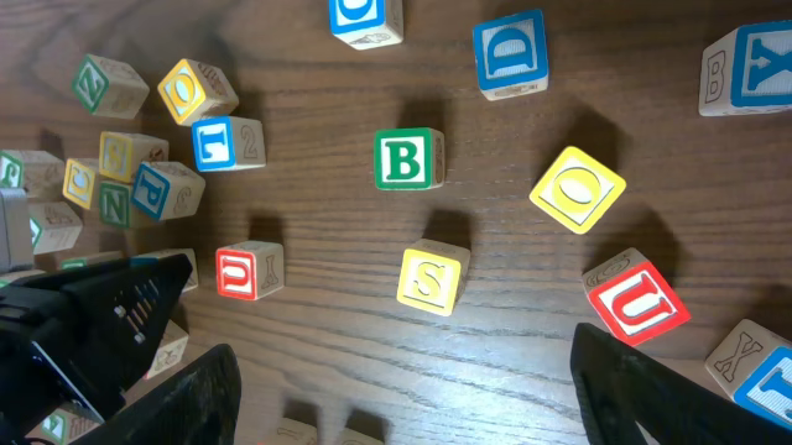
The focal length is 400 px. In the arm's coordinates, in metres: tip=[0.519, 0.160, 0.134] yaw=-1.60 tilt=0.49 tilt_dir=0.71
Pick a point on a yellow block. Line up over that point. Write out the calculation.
Yellow block: pixel (430, 278)
Spot straight below the gripper: (477, 266)
Gap right in the image ≈ -0.020 m
Gap up in the image ≈ -0.003 m
Image right, in the arm's axes = (cos(yaw), sin(yaw)) = (cos(-1.60), sin(-1.60)) = (-0.029, -1.000)
Image up, in the arm's axes = (-sin(yaw), cos(yaw)) = (1.000, -0.029)
Move = gap right * image right + gap up * image up = -0.020 * (-0.029, -1.000) + (-0.003) * (1.000, -0.029) = (-0.002, 0.020) m
Target = tip + move = (0.519, 0.160) + (-0.002, 0.020) = (0.517, 0.180) m
Length of the move = sqrt((-0.002)^2 + 0.020^2) = 0.02010 m
Lined up before moving (within 0.02 m)? 0.02010 >= 0.02, so no
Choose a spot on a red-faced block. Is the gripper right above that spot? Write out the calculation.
Red-faced block: pixel (639, 307)
Spot straight below the gripper: (477, 266)
Gap right in the image ≈ 0.073 m
Gap up in the image ≈ -0.008 m
Image right, in the arm's axes = (cos(yaw), sin(yaw)) = (cos(-1.60), sin(-1.60)) = (-0.029, -1.000)
Image up, in the arm's axes = (-sin(yaw), cos(yaw)) = (1.000, -0.029)
Move = gap right * image right + gap up * image up = 0.073 * (-0.029, -1.000) + (-0.008) * (1.000, -0.029) = (-0.010, -0.073) m
Target = tip + move = (0.519, 0.160) + (-0.010, -0.073) = (0.509, 0.087) m
Length of the move = sqrt((-0.010)^2 + (-0.073)^2) = 0.074 m
Lined up (within 0.02 m)? 0.074 >= 0.02, so no
